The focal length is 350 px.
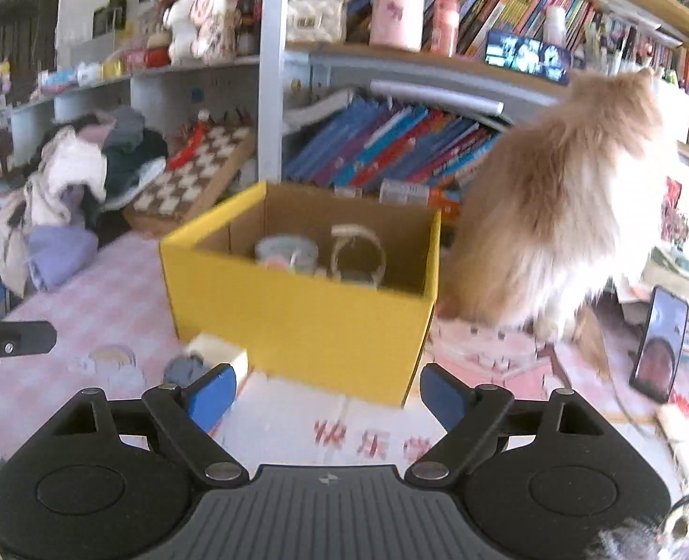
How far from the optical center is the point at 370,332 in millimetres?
264

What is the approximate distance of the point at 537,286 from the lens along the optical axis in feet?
1.186

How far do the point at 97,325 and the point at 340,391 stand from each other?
0.971ft

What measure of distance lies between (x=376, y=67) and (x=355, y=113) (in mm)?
110

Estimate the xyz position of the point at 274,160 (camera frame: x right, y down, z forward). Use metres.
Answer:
(-0.129, -0.221, 0.617)

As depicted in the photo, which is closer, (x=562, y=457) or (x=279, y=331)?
(x=562, y=457)

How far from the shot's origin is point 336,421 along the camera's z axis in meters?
0.285

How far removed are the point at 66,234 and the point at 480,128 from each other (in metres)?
0.725

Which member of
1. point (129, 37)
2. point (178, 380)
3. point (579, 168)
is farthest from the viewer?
point (129, 37)

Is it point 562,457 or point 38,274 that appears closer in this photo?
point 562,457

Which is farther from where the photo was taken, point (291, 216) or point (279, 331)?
point (291, 216)

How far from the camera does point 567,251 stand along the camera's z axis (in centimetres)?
31.0

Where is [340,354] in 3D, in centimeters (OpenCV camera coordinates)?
(-0.3, 6.0, 28.3)

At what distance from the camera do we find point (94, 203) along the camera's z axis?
487 millimetres

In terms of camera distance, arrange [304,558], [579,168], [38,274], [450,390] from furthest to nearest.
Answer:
[38,274] → [579,168] → [450,390] → [304,558]

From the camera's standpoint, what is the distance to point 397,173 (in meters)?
0.652

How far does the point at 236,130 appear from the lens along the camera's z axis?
0.649 meters

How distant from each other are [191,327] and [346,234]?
0.670 feet

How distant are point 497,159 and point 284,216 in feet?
0.969

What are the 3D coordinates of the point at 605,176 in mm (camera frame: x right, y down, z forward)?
(248, -98, 256)

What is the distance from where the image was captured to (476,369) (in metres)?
0.352

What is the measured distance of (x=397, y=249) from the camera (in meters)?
0.448

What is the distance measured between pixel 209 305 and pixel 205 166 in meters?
0.392
